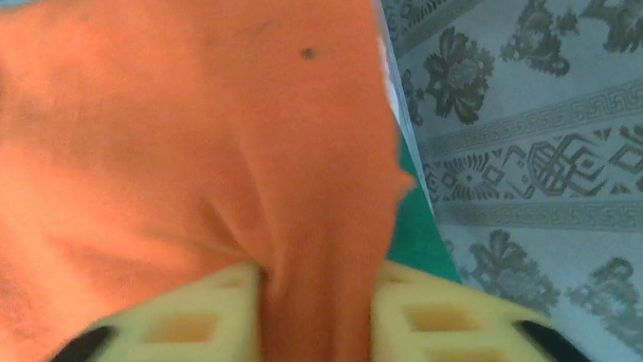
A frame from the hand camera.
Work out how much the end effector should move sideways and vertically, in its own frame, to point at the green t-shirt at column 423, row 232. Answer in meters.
Right by 0.057 meters, down by 0.065 meters.
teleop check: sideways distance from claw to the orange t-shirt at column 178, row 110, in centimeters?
Left by 3.5 centimeters.
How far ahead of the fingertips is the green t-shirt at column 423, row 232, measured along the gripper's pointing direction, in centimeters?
Roughly 9.2 centimeters.
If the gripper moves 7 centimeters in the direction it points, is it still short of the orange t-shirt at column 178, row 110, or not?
No.
